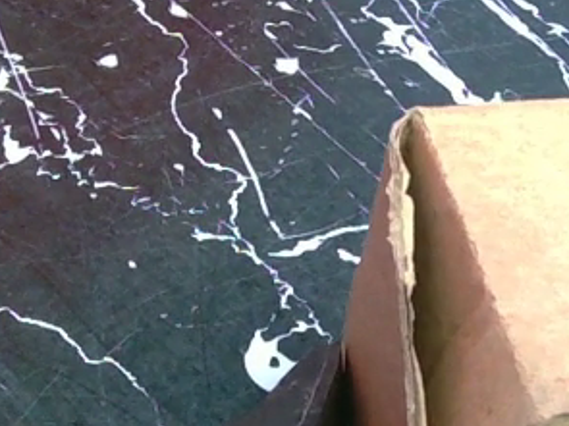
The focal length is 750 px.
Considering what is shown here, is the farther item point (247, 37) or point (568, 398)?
point (247, 37)

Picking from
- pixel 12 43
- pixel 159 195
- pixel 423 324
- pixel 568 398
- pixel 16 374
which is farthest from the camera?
pixel 12 43

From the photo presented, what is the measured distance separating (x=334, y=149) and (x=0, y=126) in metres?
0.09

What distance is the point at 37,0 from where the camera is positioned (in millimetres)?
227

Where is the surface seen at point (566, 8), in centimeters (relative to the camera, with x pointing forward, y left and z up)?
(24.3, -9.3, 6.8)

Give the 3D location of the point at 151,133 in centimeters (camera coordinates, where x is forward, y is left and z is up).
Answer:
(20.6, 3.4, 2.0)

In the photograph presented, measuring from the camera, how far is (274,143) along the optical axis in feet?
0.68

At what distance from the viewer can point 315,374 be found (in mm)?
123

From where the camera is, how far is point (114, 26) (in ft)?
0.74

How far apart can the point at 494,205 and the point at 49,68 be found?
0.16m

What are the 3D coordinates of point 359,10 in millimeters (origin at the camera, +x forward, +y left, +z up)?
(235, -24, 62)

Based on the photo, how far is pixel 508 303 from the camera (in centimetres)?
7.8

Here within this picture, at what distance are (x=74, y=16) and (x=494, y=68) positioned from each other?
0.12m

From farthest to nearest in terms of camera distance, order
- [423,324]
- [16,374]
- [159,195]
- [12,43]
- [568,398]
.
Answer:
1. [12,43]
2. [159,195]
3. [16,374]
4. [423,324]
5. [568,398]

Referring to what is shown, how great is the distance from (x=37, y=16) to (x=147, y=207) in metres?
0.07

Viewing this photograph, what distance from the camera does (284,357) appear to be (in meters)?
0.17

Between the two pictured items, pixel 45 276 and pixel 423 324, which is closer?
pixel 423 324

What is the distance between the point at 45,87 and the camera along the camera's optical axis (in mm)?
211

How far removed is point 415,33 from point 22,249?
0.421 feet

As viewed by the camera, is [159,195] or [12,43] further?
[12,43]

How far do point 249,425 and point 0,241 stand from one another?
4.26 inches

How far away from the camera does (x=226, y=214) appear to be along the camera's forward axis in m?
0.19

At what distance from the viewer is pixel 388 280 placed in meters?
0.10
